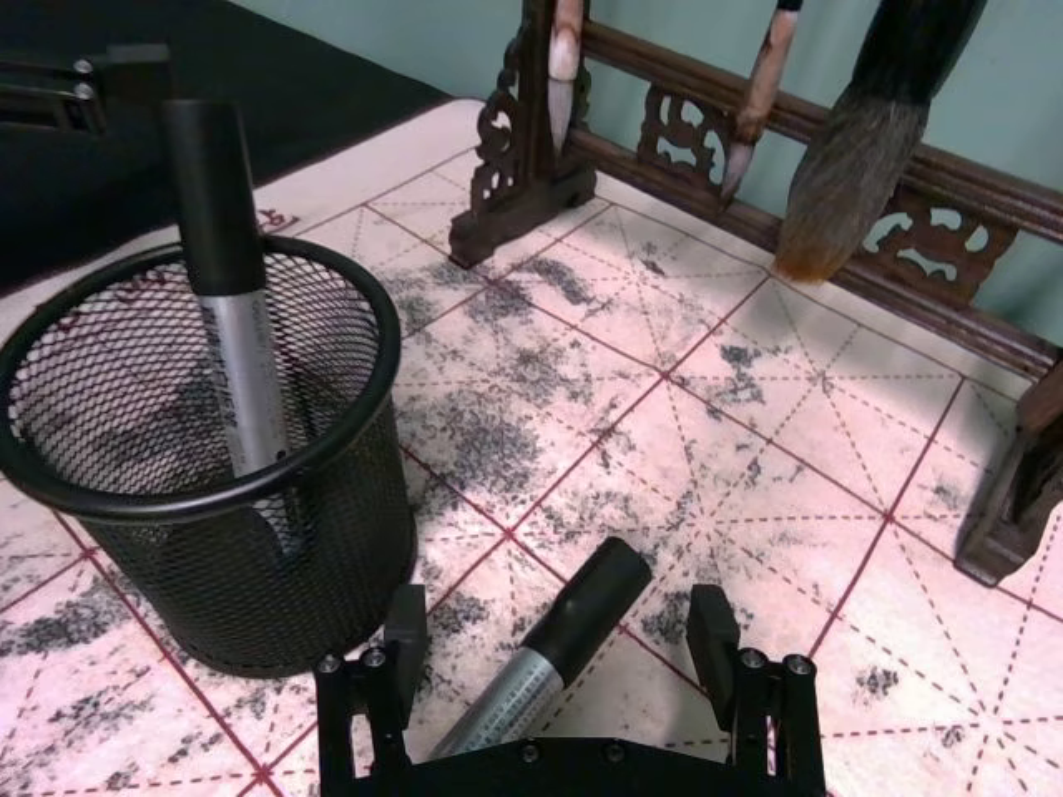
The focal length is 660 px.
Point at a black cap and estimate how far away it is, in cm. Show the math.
Pixel: (610, 580)
Opposite edges: (563, 588), (614, 628)
Size in pixels = sqrt((614 - 563)^2 + (628 - 588)^2) = 65 px
Physical size: about 2.0 cm
Depth = focal length * physical size / size in pixels = 660 * 2.0 / 65 = 20.3 cm
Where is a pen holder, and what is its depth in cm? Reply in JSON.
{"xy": [90, 349], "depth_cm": 17.7}
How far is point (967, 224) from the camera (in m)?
0.21
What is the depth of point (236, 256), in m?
0.16
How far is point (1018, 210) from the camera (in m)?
0.20
